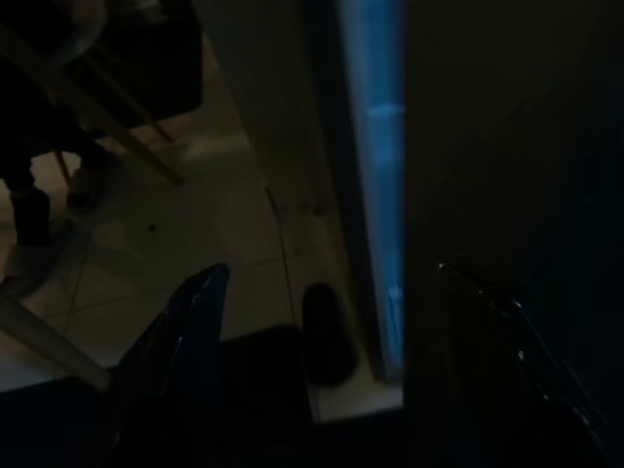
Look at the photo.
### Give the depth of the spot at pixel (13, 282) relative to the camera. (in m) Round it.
1.04

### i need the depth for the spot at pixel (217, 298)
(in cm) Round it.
10

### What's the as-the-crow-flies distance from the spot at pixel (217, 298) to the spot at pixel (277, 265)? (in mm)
833

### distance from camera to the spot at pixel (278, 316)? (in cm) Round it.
85

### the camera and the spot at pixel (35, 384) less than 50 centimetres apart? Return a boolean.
False

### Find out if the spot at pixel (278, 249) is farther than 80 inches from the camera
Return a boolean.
False

